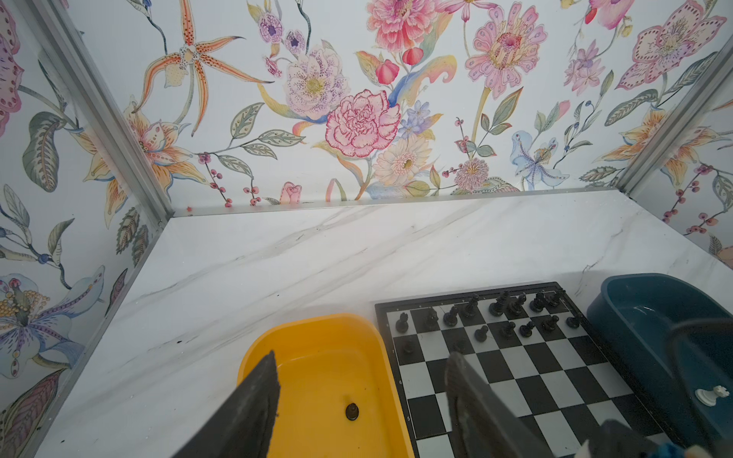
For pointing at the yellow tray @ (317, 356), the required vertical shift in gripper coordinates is down.
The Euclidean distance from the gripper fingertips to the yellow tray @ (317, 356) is 0.289 metres.
